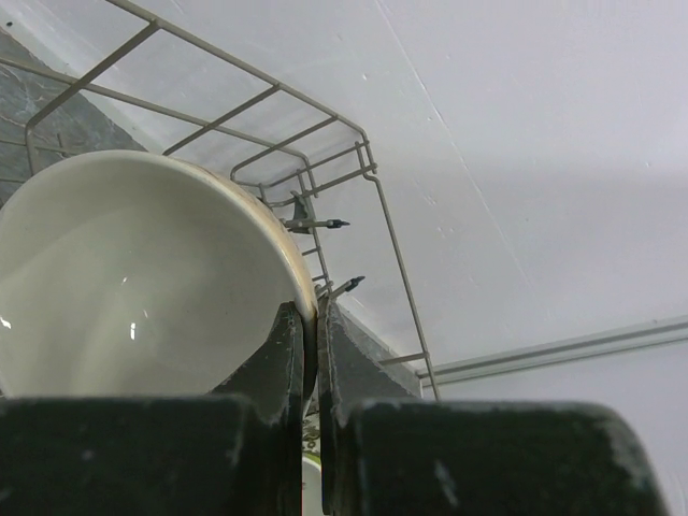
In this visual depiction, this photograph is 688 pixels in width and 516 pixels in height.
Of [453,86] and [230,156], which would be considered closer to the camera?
[453,86]

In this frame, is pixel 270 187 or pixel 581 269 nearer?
pixel 270 187

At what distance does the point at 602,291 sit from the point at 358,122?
0.441m

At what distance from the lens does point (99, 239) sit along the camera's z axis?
163 mm

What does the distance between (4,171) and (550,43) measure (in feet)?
1.382

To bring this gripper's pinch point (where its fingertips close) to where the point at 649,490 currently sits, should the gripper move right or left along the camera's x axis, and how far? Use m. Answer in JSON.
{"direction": "right", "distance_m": 0.031}

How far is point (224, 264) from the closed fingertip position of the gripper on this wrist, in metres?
0.050

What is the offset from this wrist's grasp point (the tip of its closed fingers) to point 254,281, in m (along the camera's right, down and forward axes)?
(-0.025, -0.008, 0.028)

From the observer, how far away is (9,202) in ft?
0.438

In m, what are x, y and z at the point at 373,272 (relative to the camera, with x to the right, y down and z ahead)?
(0.039, 0.020, 0.638)

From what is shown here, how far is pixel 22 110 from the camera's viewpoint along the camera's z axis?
322 millimetres

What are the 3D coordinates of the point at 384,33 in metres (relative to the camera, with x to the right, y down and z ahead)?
(0.032, -0.182, 0.379)

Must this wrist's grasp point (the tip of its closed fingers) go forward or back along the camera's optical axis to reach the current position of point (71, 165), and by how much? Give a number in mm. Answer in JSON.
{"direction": "back", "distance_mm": 19}

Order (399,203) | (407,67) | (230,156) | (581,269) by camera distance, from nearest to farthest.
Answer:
(407,67) < (230,156) < (399,203) < (581,269)

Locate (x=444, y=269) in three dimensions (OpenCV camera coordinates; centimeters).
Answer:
(13.3, 1.5, 62.9)

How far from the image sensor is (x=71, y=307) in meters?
0.165

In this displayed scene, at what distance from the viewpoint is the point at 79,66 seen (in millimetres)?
385

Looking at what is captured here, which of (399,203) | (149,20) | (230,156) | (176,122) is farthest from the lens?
(399,203)

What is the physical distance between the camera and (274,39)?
38.1 centimetres

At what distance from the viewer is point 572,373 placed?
30.02 inches

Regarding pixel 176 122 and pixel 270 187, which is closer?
pixel 176 122

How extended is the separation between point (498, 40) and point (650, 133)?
19.0 cm

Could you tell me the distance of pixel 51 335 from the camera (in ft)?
0.527

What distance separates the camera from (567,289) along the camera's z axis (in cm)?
66.0

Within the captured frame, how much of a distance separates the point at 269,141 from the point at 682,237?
1.620 ft

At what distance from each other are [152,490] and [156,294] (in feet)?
0.545

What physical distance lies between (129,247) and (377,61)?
0.985 ft
